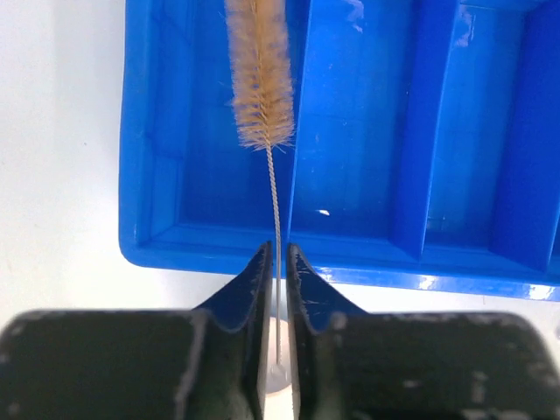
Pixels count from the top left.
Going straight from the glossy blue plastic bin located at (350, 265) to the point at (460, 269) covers 3 in.
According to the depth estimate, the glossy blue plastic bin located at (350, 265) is 7 in from the camera.
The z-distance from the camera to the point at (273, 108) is 5 in.
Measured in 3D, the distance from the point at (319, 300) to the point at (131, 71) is 6 in.
